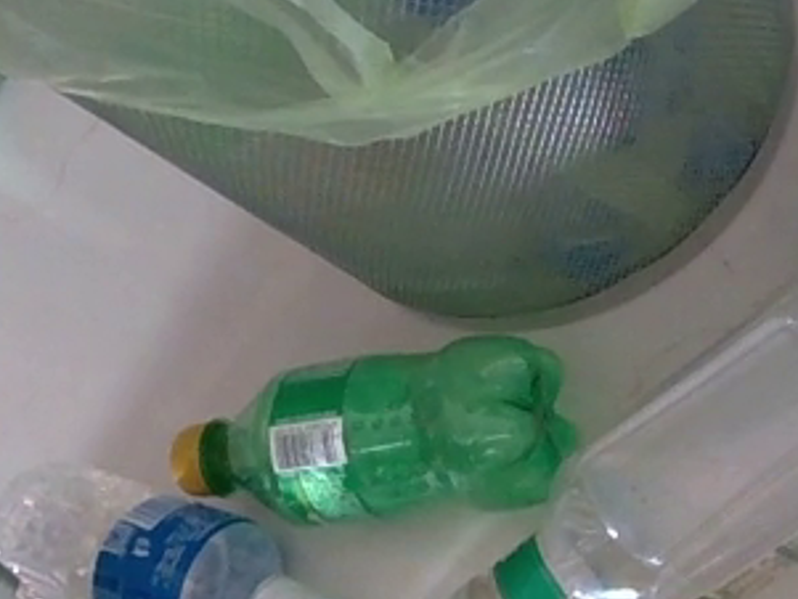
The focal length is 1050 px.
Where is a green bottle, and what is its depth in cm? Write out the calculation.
Location: (393, 433)
Edge pixels: (367, 356), (379, 514)
Size in the image = √((379 − 367)² + (514 − 356)²) = 158 px
True size ≈ 5.7 cm
Distance = focal length × true size ÷ size in the image = 1050 × 5.7 ÷ 158 = 37.9 cm
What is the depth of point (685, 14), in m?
0.294
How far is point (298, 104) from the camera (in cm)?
24.2
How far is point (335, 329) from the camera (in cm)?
46.3
